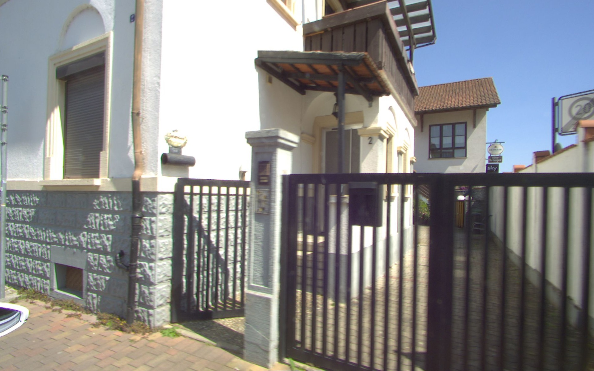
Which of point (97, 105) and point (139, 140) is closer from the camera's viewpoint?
point (139, 140)

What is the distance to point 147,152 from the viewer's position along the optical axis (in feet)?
11.0

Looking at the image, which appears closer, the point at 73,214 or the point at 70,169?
the point at 73,214

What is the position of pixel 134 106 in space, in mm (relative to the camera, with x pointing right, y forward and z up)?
(-1711, 3187, 853)

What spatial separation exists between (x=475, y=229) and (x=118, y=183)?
3564 millimetres

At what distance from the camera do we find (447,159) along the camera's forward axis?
19675 millimetres

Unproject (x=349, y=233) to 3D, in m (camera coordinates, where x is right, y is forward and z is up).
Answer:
(0.68, 3.96, -0.53)

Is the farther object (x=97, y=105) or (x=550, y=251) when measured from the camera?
(x=550, y=251)

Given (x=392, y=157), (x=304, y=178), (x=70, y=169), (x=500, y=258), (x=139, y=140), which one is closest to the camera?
(x=304, y=178)

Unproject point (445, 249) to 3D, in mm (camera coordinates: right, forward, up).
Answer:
(4701, 9627, -1773)

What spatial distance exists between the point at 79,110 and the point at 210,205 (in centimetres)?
233

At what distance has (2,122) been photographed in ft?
16.4

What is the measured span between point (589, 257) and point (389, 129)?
380cm

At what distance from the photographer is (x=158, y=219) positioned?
3.19 meters

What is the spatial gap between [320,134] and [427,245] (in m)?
6.00

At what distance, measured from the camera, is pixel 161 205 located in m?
3.17

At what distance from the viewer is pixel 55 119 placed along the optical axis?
4.33m

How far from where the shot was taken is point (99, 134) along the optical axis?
13.1 feet

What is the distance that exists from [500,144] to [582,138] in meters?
17.6

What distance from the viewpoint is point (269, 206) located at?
8.35 ft

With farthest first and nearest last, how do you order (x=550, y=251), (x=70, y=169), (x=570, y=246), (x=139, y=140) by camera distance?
(x=550, y=251)
(x=70, y=169)
(x=570, y=246)
(x=139, y=140)

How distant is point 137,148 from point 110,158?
2.10ft

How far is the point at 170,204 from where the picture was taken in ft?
10.8
